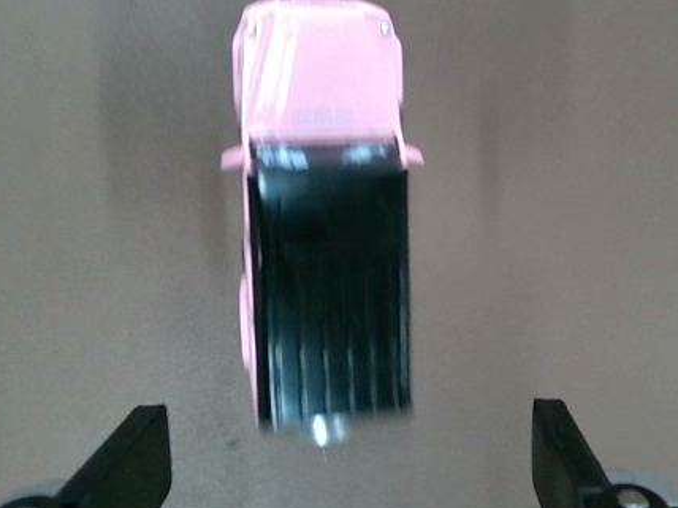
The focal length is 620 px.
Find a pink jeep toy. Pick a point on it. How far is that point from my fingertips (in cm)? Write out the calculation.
Where the fingertips would meet: at (354, 414), depth: about 16.4 cm
Pink jeep toy: at (322, 155), depth: about 13.6 cm
Ahead = object depth - fingertip depth = 13.6 - 16.4 = -2.8 cm
Right of the fingertips: about -0.5 cm
Down from the fingertips: about -6.8 cm
Total distance = sqrt(ahead^2 + right^2 + down^2) = sqrt((-2.8)^2 + (-0.5)^2 + (-6.8)^2) = 7.4 cm
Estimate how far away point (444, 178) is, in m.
0.201
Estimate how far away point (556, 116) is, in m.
0.205
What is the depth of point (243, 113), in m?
0.141
